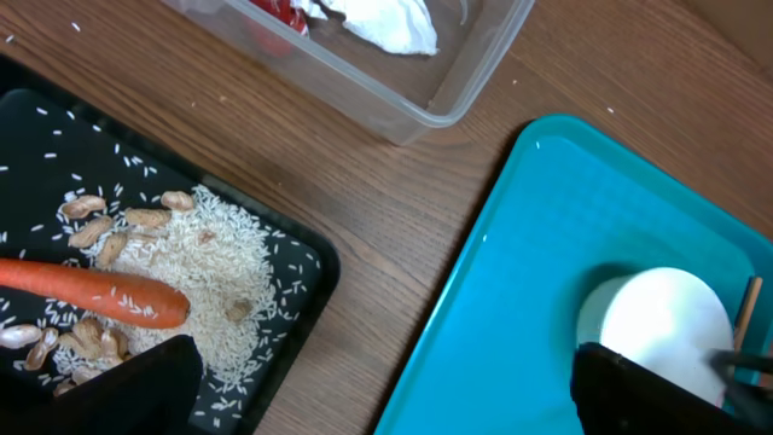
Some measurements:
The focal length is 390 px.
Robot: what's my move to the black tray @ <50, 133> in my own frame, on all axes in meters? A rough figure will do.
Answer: The hand-frame displacement from the fingertips to the black tray @ <50, 133> is 0.23 m to the left, 0.01 m up and 0.20 m forward.
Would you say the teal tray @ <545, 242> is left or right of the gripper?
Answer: To line up with the teal tray @ <545, 242>, the gripper must shift right.
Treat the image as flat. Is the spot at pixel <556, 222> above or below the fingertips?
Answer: In the image, the spot at pixel <556, 222> is above the fingertips.
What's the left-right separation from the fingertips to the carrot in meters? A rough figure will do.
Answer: The side offset from the fingertips to the carrot works out to 0.19 m to the left.
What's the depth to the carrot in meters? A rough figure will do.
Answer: The depth of the carrot is 0.25 m.
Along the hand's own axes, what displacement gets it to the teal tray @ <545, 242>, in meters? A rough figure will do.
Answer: Measured from the fingertips in the gripper's frame, the teal tray @ <545, 242> lies 0.14 m to the right, 0.10 m down and 0.23 m forward.
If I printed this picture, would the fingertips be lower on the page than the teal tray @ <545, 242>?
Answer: Yes.
